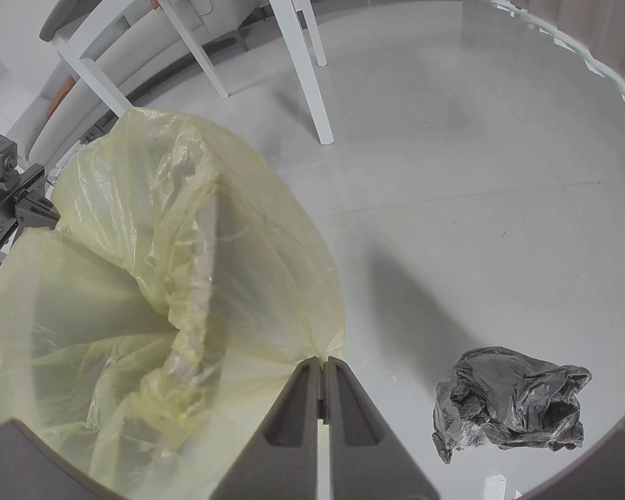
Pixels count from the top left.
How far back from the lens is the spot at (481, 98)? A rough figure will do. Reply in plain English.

In camera coordinates, the spot at (481, 98) has a depth of 0.34 m.

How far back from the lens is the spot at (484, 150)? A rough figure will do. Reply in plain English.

In camera coordinates, the spot at (484, 150) has a depth of 0.30 m.

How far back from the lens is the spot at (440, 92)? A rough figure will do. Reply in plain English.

In camera coordinates, the spot at (440, 92) has a depth of 0.37 m.

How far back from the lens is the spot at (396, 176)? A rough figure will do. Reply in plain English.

In camera coordinates, the spot at (396, 176) has a depth of 0.33 m.

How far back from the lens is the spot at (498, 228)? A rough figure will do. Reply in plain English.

In camera coordinates, the spot at (498, 228) has a depth of 0.25 m.

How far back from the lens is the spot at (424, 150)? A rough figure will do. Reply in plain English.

In camera coordinates, the spot at (424, 150) has a depth of 0.33 m.

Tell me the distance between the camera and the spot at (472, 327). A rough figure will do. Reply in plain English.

In this image, the depth of the spot at (472, 327) is roughly 0.22 m.

